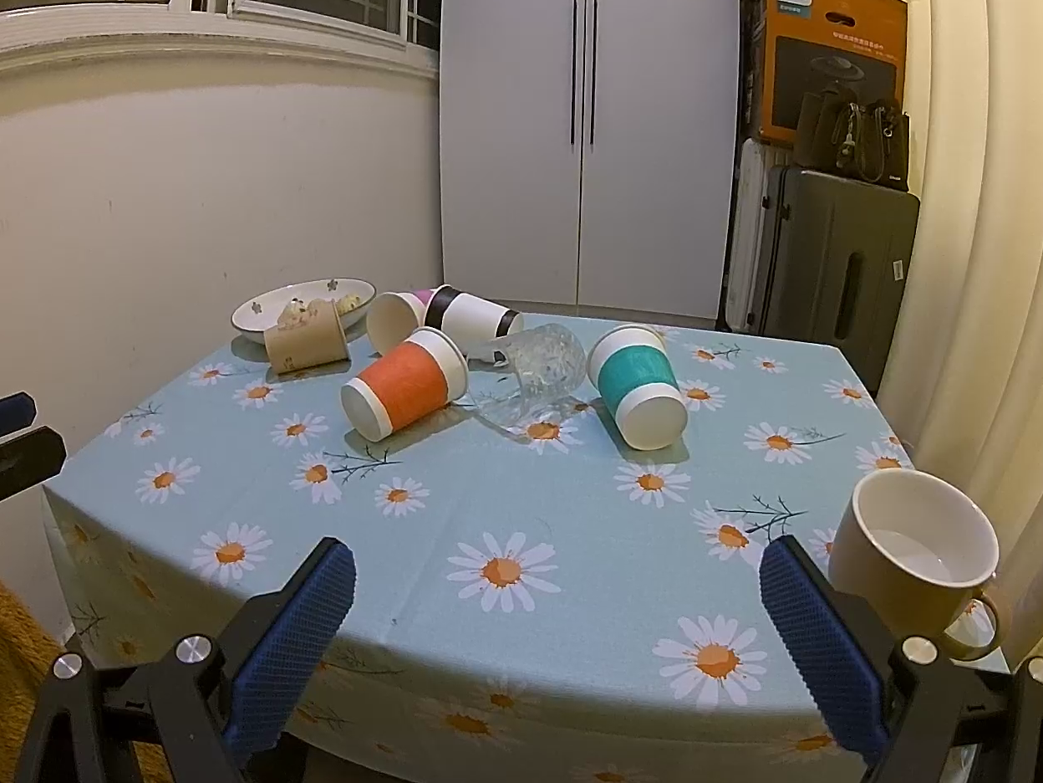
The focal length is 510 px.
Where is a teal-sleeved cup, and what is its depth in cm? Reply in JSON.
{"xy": [632, 374], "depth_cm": 39.9}
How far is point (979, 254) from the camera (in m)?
0.79
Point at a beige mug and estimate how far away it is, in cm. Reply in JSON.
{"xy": [915, 548], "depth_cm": 26.3}
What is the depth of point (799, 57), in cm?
103.5
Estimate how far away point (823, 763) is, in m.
0.22
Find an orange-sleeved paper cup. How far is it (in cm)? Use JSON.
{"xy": [418, 378], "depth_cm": 40.5}
